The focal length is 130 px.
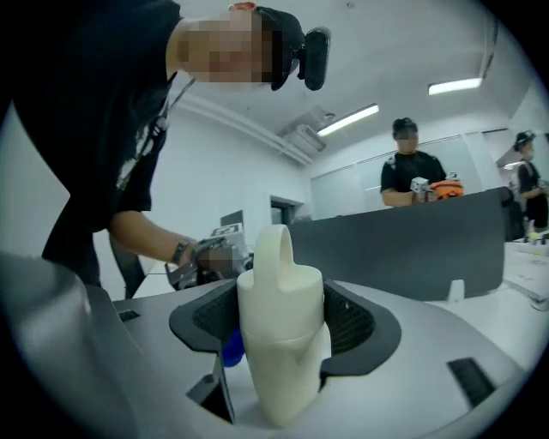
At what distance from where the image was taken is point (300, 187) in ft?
9.760

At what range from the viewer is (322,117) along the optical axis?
210.3 cm

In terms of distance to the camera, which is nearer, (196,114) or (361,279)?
(361,279)

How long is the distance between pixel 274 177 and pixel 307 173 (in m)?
0.864

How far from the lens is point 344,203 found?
2.264m

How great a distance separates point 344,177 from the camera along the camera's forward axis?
7.413 ft

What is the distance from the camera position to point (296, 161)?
3.023m

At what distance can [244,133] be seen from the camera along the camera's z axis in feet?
6.800

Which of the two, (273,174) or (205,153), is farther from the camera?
(273,174)

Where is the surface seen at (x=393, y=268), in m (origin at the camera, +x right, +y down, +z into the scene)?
(0.296, 0.133, 0.258)

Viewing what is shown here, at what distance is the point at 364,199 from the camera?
200.5cm

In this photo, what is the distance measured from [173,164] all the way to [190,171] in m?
0.239

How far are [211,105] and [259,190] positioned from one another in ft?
4.947

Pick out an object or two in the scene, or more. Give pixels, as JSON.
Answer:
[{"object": "drink container", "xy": [279, 344]}]

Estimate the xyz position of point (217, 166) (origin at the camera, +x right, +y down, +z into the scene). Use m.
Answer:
(-0.893, -0.741, 1.708)

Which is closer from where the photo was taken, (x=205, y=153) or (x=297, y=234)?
(x=297, y=234)

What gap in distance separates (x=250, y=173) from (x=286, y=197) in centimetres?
89.8

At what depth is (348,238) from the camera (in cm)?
35.4
